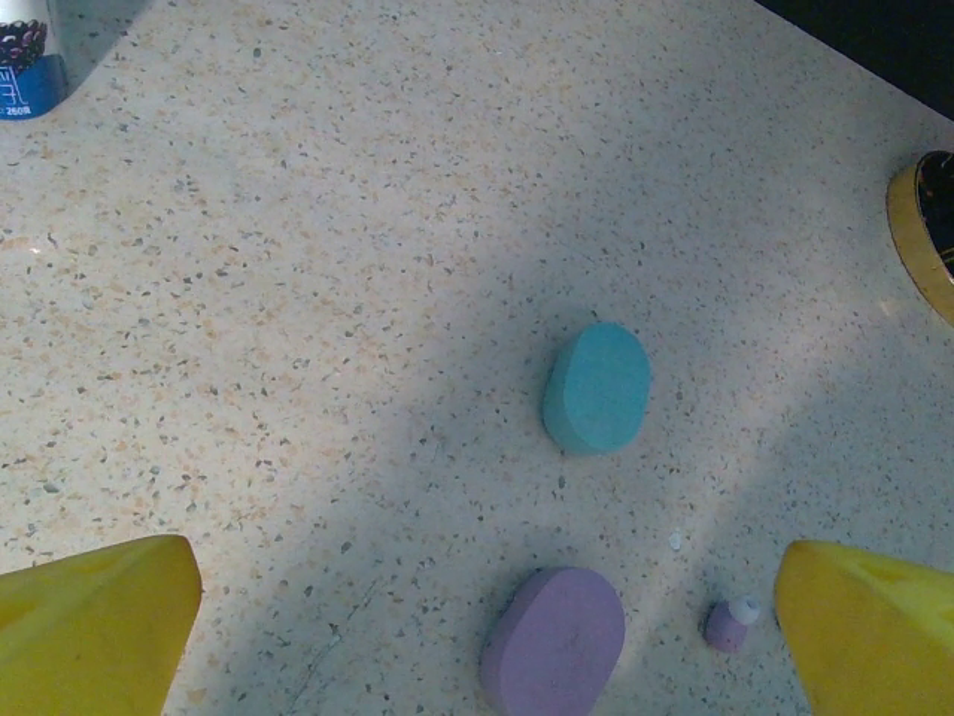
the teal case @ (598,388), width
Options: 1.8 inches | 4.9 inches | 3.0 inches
1.8 inches
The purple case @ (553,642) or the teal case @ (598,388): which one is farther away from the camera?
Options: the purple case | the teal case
the teal case
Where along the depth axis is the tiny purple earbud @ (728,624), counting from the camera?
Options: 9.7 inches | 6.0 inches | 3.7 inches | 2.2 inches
9.7 inches
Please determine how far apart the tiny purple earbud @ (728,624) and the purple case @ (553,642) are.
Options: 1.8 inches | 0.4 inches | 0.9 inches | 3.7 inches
3.7 inches
